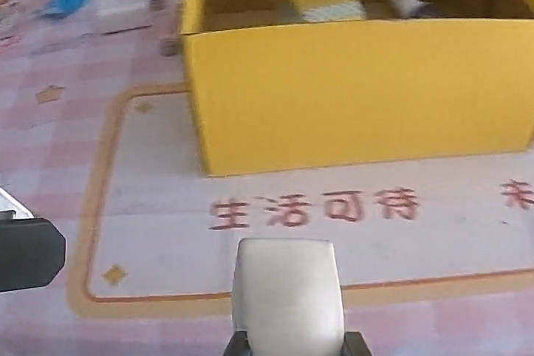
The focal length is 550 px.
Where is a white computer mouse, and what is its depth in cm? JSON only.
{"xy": [288, 328], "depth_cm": 12.9}
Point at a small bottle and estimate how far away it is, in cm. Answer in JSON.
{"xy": [404, 1], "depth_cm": 47.1}
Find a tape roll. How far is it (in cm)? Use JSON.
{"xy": [320, 1], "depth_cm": 37.0}
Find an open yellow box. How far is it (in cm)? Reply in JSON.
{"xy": [372, 91], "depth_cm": 32.9}
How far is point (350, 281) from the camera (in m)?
0.326
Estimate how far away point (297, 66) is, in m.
0.308
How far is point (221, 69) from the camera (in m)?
0.304
